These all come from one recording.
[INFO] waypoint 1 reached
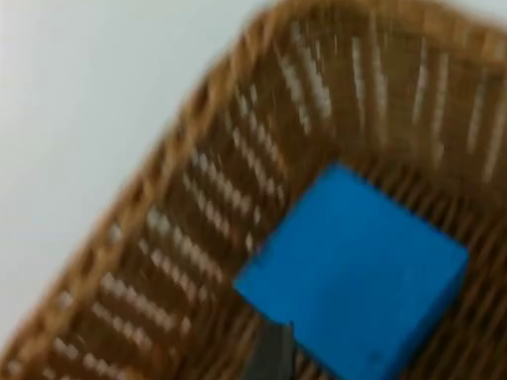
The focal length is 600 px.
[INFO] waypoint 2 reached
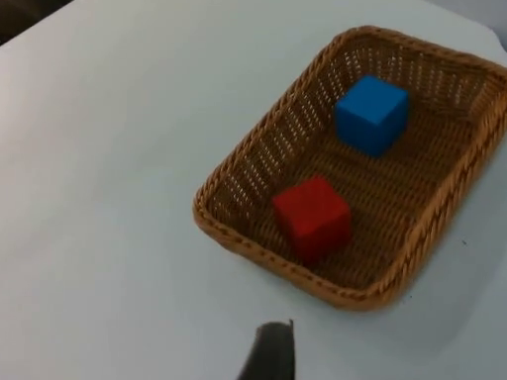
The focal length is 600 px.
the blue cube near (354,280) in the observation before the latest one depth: 17 cm
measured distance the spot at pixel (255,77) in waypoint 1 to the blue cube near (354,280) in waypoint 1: 8 cm
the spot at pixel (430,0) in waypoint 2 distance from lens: 73 cm
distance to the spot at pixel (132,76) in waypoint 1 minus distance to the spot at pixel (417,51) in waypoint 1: 10 cm
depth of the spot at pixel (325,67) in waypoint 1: 23 cm
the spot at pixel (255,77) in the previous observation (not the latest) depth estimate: 21 cm
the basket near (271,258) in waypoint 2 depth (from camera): 48 cm
